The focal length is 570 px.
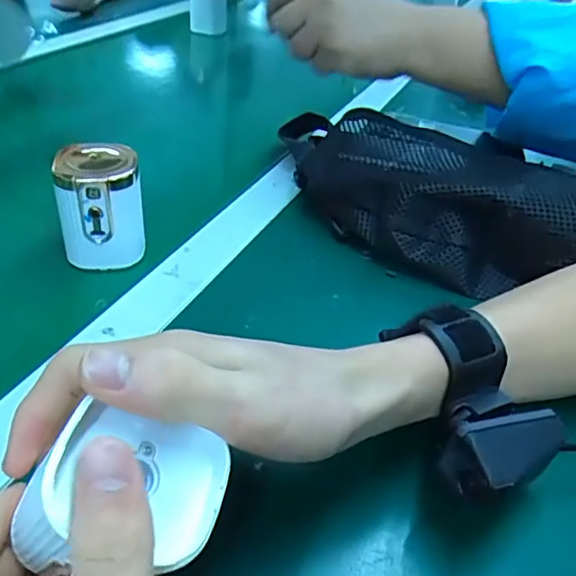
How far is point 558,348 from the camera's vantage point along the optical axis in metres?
0.286

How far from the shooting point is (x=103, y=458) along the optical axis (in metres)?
0.154

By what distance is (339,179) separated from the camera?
0.456 m

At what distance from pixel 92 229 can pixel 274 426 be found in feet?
0.792

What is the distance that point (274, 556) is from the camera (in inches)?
9.73

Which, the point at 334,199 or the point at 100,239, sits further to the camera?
the point at 334,199

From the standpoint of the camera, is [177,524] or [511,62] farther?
[511,62]

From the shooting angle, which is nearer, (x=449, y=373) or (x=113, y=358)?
(x=113, y=358)

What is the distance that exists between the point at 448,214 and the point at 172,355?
0.268 meters

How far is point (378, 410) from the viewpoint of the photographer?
0.231 metres

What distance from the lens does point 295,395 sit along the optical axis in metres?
0.205

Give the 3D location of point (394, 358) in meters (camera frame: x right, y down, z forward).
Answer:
(0.046, 0.031, 0.247)

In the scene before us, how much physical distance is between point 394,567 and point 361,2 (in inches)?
15.24

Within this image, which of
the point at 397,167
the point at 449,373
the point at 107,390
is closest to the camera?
the point at 107,390

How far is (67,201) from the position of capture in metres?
0.372

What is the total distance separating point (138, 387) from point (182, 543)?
0.162 feet

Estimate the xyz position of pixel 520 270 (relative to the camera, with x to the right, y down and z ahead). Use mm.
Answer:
(164, -12, 402)

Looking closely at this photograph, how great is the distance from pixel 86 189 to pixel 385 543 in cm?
27.2

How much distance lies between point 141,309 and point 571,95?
1.047 ft

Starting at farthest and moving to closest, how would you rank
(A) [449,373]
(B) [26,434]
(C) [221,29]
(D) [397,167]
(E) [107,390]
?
(C) [221,29], (D) [397,167], (A) [449,373], (B) [26,434], (E) [107,390]

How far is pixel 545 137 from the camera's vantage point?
0.436 m

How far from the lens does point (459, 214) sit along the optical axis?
396 millimetres

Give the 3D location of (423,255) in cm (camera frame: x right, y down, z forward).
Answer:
(9.7, -2.3, 40.8)
